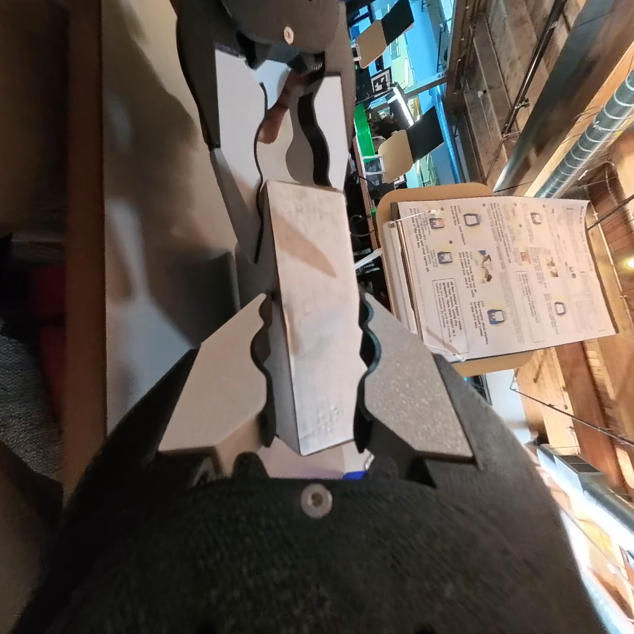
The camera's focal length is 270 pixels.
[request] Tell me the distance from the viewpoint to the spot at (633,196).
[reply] 94.1 inches
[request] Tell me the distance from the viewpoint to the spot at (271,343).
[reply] 6.4 inches
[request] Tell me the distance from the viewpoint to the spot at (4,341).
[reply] 23.7 inches
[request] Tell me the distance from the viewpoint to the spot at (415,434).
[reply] 2.6 inches
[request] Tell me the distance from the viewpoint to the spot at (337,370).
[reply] 6.3 inches
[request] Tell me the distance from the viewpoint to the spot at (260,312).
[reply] 4.5 inches
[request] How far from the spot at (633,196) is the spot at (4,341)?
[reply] 162.6 inches
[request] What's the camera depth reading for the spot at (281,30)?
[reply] 5.3 inches
